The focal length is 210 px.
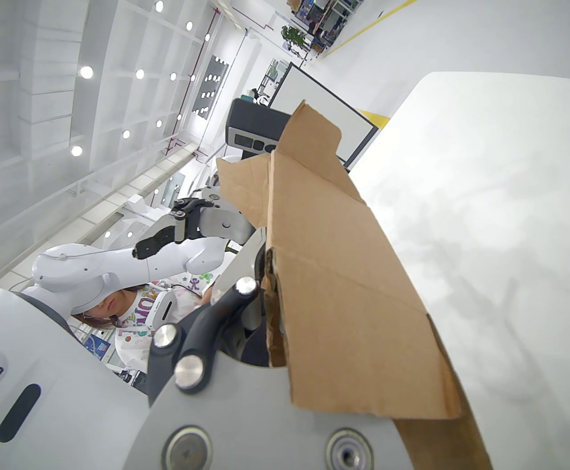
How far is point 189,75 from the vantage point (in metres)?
6.08

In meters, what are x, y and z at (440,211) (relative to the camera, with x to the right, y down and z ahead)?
(0.229, -0.018, 0.286)

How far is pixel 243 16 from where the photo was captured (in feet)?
17.35

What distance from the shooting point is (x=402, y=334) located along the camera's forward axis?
67mm

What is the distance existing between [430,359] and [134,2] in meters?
5.95

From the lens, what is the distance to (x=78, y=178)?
4.46 meters

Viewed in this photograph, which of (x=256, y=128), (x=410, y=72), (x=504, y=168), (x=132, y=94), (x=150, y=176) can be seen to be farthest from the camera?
(x=150, y=176)

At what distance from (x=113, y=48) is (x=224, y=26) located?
10.640ft

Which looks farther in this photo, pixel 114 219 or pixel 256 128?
pixel 114 219

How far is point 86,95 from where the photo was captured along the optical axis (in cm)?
384.1

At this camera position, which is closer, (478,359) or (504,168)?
(478,359)

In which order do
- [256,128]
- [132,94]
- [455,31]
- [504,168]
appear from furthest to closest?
1. [132,94]
2. [455,31]
3. [504,168]
4. [256,128]

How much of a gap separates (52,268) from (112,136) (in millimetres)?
6046

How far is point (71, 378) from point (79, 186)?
6060 mm

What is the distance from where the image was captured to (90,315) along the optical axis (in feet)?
2.33

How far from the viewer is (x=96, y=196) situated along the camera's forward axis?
5.08m

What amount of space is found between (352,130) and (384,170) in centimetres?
103.0

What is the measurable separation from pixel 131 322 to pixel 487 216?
3.495 ft

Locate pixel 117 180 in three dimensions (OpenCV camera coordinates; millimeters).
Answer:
(-4328, -1178, 5541)

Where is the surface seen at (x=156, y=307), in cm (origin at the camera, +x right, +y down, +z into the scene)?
(-47.6, 32.4, 80.4)

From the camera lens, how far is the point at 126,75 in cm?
424.0

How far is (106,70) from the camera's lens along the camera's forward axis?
379.2cm

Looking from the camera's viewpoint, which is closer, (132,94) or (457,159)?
(457,159)
